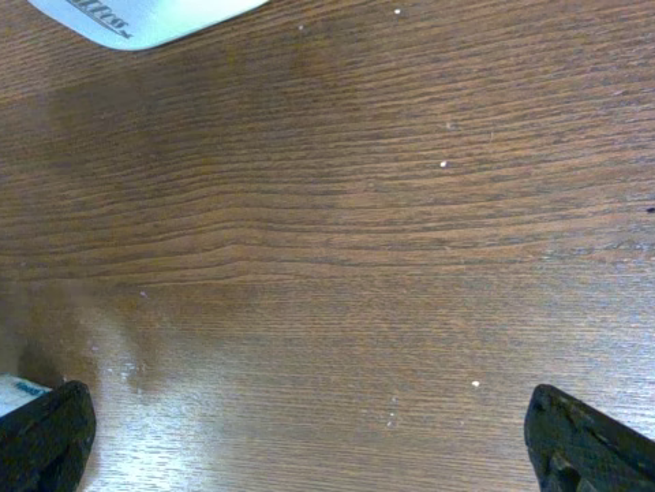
Input: quick q: the point at (240, 372) under 35cm from the cam? Reply YES or NO.
Output: YES
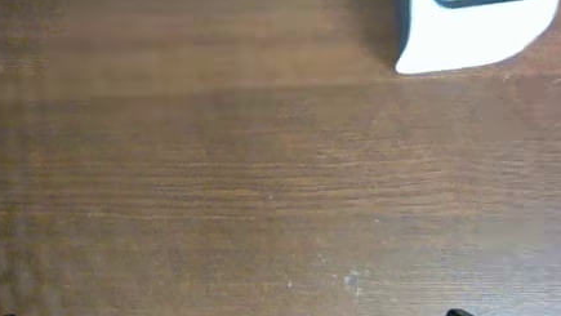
Input: quick q: the point at (16, 284) under 10cm from the cam? Reply YES or NO.
Output: NO
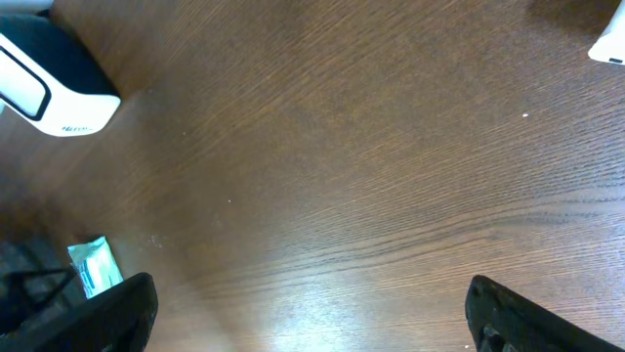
Input: quick q: the point at (139, 209) under 20cm from the cam? Reply YES or NO.
Output: NO
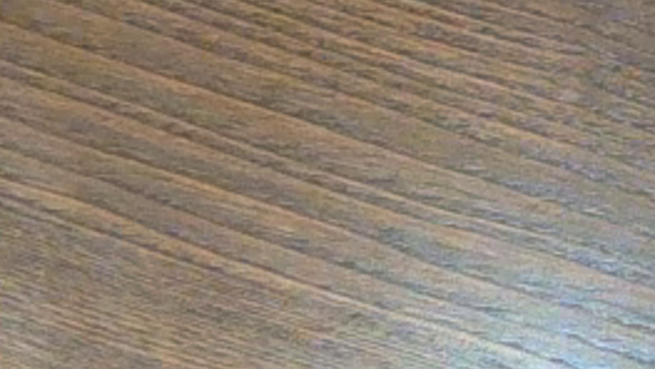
Input: quick q: the point at (215, 26) under 20cm from the cam? Reply YES or NO.
Output: YES
